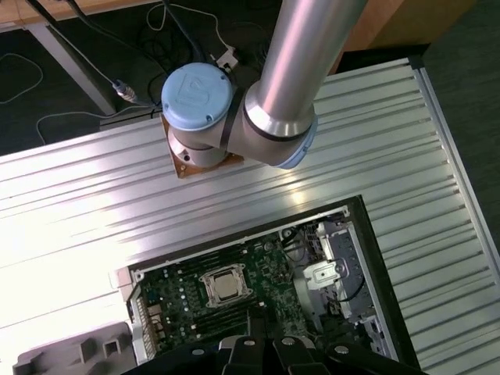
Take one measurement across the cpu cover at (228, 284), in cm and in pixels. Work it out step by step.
True span ≈ 8.4 cm
Endpoints: (207, 291), (245, 280)
Span in pixels = √((245 - 207)² + (291 - 280)²) = 40 px
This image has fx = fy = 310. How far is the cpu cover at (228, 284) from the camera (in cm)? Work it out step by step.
Depth = focal length × true span / span in pixels = 310 × 8.4 / 40 = 65.1 cm
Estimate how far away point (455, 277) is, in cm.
74.8
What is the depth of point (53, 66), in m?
1.634
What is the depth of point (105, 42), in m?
1.670
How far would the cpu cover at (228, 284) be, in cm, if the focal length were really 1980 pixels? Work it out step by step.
Depth = focal length × true span / span in pixels = 1980 × 8.4 / 40 = 415.8 cm
